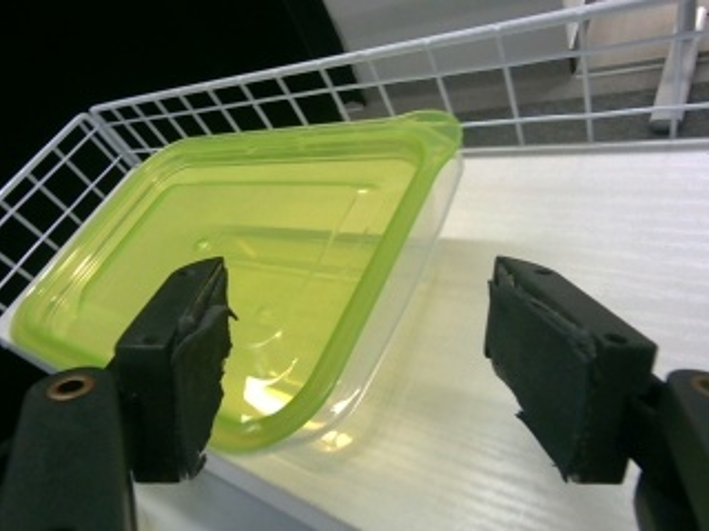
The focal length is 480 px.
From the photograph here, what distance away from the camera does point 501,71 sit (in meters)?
1.752

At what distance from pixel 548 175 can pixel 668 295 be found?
61mm

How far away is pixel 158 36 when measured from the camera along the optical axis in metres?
1.203

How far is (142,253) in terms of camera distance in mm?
195

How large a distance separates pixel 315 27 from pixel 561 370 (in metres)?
1.794

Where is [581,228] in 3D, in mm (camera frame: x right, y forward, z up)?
(73, 161, 12)

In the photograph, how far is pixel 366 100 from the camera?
79.27 inches

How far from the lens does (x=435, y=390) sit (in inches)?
5.68

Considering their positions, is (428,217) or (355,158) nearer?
(428,217)

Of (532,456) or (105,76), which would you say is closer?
(532,456)

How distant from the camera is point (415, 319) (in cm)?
16.3

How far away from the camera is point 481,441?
0.430ft

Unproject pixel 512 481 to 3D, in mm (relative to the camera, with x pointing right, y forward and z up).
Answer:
(39, 122, -54)

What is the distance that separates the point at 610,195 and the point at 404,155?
7.0 centimetres

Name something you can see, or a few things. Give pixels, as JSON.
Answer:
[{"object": "container", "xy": [271, 275]}]

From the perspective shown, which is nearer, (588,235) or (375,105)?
(588,235)

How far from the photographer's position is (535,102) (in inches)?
62.58

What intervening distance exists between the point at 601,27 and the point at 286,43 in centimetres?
110.6
